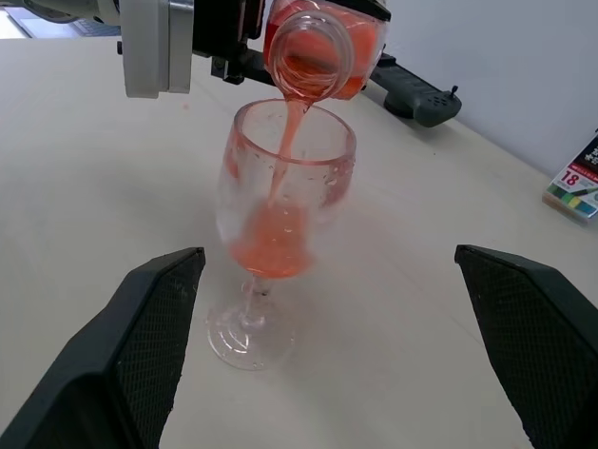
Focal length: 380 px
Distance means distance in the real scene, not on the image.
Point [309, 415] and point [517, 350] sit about 19.9 centimetres from each other.
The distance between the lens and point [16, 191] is 32.9 centimetres.
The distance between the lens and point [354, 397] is 26.2 centimetres.
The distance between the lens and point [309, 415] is 24.6 centimetres.
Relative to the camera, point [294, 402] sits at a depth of 25.0 centimetres.
